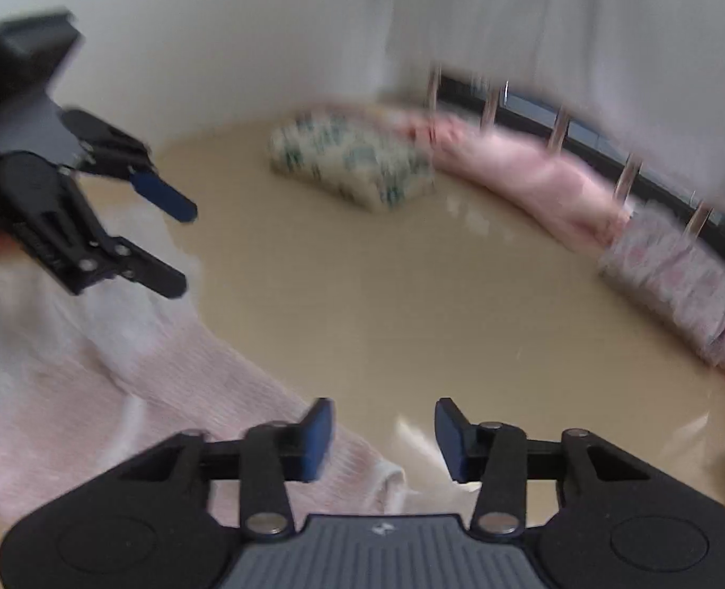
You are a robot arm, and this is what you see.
Does the garment @ <92, 381> sit beyond the 500 mm mark from the camera? Answer yes or no. no
closer to camera: the surface at <549, 152> or the white curtain @ <544, 12>? Answer in a sentence. The white curtain @ <544, 12> is closest.
So how far away from us is the surface at <657, 356> in this picture? Use mm. Tell me briefly. Somewhere near 294 mm.
From where this photo was taken, how far away is the surface at <322, 319>? Use mm. Tell me briefly. 298 mm.
From the viewpoint of this shot, is the surface at <628, 275> under 700 mm away? Answer yes or no. yes
